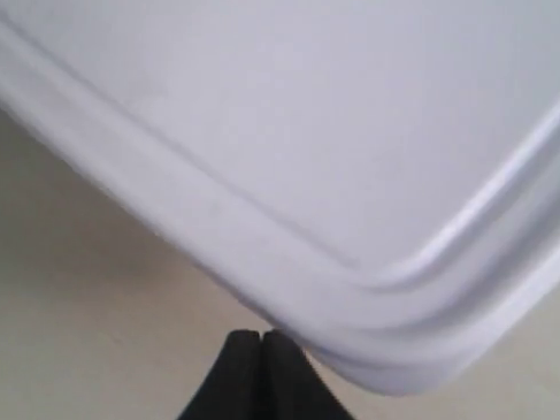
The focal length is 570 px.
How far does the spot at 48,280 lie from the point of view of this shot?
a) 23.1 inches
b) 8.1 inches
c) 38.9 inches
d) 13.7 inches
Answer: b
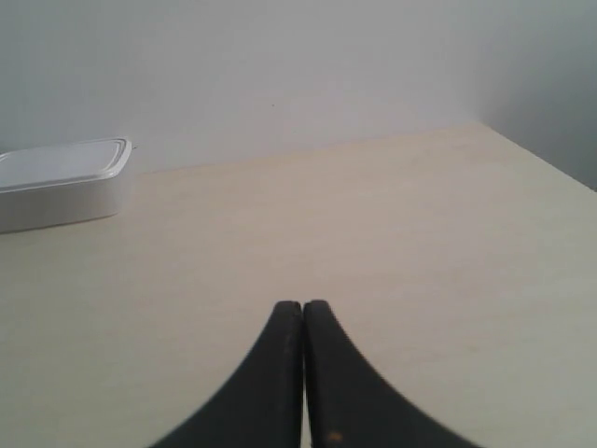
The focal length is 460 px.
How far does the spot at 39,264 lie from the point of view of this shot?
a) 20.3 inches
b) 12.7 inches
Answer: a
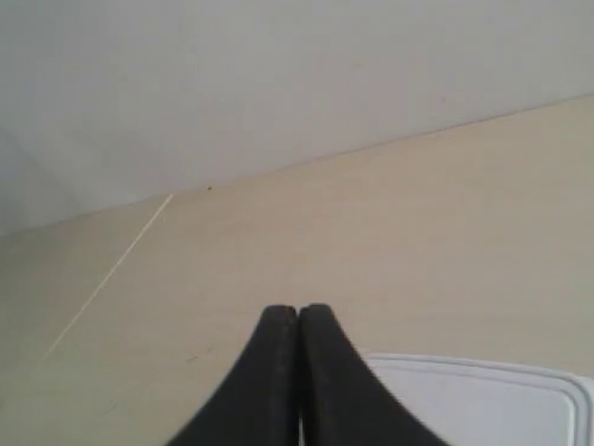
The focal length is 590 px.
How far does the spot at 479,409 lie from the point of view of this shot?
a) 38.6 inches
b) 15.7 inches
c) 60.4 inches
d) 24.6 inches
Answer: b
